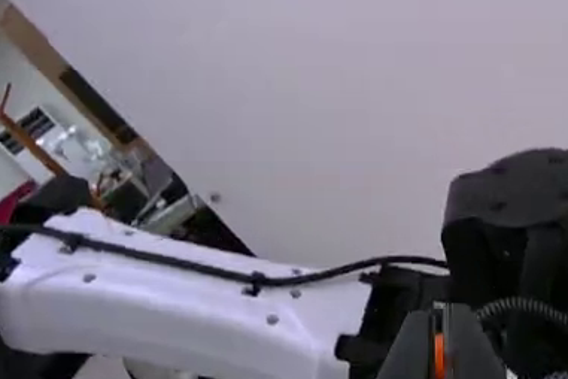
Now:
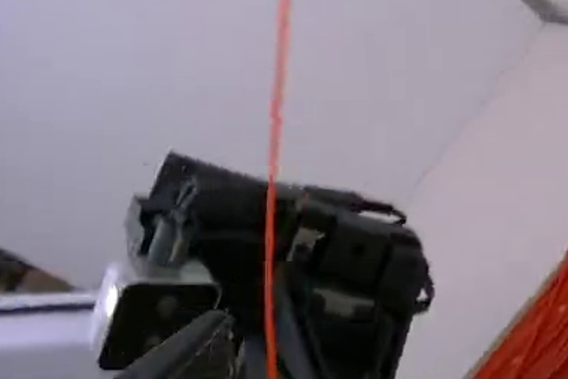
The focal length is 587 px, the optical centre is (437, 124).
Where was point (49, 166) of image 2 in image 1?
[199, 67]
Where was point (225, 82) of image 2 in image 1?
[392, 33]
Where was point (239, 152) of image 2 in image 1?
[383, 109]
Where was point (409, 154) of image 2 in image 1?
hidden
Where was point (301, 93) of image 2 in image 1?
[466, 66]
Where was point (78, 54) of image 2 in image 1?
out of view
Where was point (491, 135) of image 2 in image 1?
out of view
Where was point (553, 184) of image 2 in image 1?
out of view
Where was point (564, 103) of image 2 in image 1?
out of view
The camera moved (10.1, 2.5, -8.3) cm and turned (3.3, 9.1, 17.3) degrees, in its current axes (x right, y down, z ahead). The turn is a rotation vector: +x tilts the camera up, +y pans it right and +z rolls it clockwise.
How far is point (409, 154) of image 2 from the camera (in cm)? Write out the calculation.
Same point in image 1: hidden, so can't triangulate
Estimated depth ≈ 96.7 cm
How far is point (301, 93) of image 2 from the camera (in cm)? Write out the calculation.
Same point in image 1: (466, 66)
Lens distortion: small
With the camera's turn undone = (466, 66) rotated by (-3.3, -9.1, -17.3) degrees = (360, 107)
Parallax in x = 360 - 301 = 59 px
Pixels from centre = 360 - 437 = -77 px
Depth = (focal length * move right - pixels from centre * move ahead) / parallax = (587 * 10.1 - (-77) * (-8.3)) / 59 = (5928.7 - 639.1) / 59 = 5289.6 / 59 = 89.7 cm
